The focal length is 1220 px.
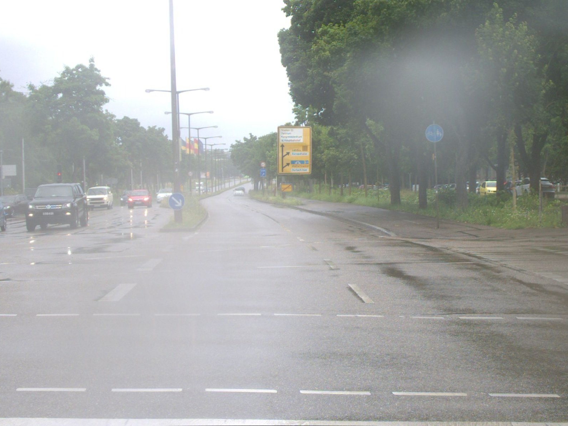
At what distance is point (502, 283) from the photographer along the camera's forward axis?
59.4ft

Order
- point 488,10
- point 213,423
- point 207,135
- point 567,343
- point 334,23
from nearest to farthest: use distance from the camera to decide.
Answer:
1. point 213,423
2. point 567,343
3. point 207,135
4. point 488,10
5. point 334,23

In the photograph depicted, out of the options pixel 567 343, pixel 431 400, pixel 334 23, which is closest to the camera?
pixel 431 400

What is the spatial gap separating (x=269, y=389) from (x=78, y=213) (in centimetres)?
3851

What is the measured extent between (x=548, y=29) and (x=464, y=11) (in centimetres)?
504

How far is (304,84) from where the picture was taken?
6746 centimetres

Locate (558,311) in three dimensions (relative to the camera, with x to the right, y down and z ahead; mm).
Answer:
(3378, 1207, 15023)

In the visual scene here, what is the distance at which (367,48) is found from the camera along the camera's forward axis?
157 ft

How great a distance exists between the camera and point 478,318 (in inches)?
555

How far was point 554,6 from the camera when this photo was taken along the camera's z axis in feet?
159

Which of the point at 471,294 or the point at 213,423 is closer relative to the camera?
the point at 213,423

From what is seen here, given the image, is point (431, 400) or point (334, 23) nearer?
point (431, 400)

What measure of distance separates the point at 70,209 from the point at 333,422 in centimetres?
3972

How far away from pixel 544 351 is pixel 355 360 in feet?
6.93

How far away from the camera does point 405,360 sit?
1078 cm

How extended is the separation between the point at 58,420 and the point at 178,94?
34.1 meters

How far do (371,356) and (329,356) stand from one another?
0.39m

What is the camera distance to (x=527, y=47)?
131 feet

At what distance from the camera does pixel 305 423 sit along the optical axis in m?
7.95

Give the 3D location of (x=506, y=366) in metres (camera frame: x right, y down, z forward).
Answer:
(1.96, 1.34, 10.73)

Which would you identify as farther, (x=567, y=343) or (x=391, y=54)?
(x=391, y=54)

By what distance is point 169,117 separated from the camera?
41.6m

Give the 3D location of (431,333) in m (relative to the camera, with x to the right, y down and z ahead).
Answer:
(1.59, 1.29, 13.10)
